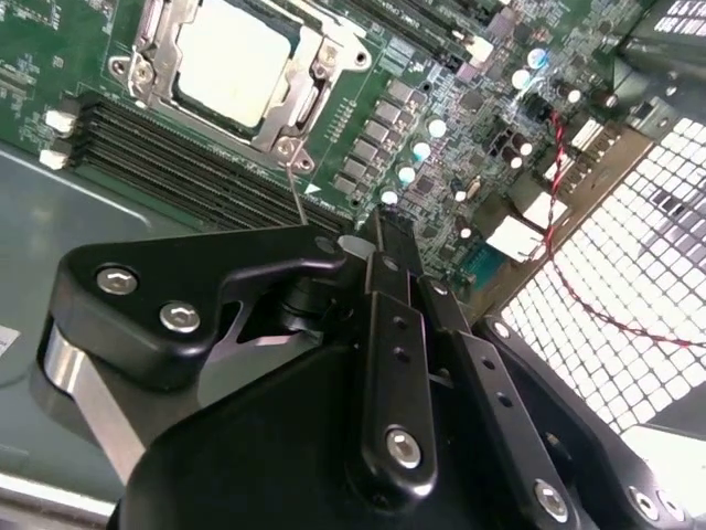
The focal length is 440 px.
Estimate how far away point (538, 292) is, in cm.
19.9
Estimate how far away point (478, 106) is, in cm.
20.1
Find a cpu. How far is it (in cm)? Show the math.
Location: (233, 56)
Endpoints: (180, 36), (275, 84)
Apparent span = √((275 - 180)² + (84 - 36)²) = 106 px
Physical span ≈ 4.3 cm
Depth = focal length · physical span / apparent span = 440 · 4.3 / 106 = 17.8 cm
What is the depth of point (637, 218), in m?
0.17
